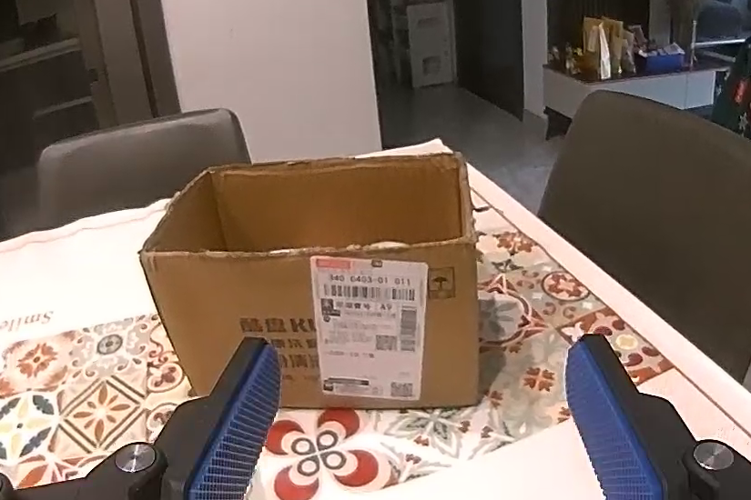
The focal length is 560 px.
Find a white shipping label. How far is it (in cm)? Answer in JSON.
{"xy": [370, 303], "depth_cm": 35.5}
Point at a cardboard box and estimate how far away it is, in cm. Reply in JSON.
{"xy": [238, 213], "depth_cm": 49.0}
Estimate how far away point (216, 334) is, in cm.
37.5
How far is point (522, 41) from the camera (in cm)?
295.5
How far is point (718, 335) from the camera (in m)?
0.48
